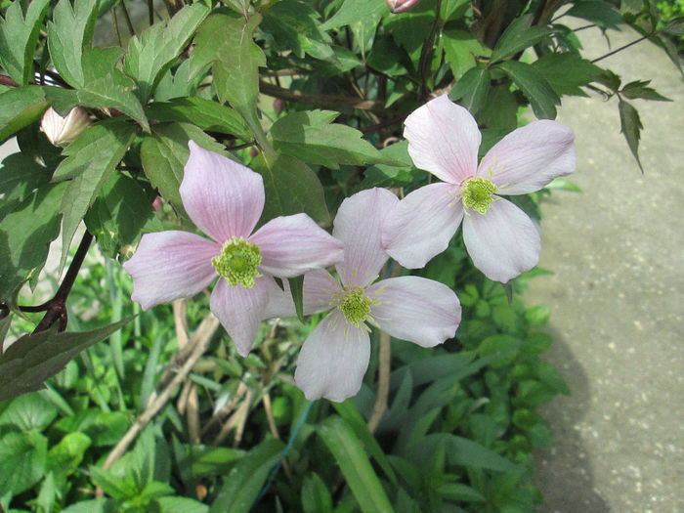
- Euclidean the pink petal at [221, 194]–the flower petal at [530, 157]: 3.9 inches
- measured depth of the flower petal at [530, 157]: 9.9 inches
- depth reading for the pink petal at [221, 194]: 8.5 inches
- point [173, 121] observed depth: 9.3 inches
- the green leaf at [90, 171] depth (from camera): 8.8 inches
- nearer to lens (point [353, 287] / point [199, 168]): point [199, 168]
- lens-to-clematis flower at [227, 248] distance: 8.8 inches
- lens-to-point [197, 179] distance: 8.4 inches
